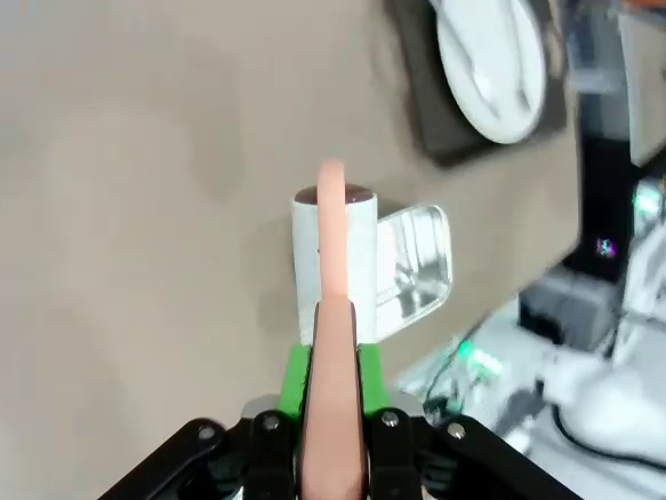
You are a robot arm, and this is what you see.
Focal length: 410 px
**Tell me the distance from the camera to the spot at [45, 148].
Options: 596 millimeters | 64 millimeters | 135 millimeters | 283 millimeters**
283 millimeters

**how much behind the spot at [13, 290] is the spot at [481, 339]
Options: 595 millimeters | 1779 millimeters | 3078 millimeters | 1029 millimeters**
595 millimeters

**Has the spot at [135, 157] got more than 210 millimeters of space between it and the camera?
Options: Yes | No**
Yes

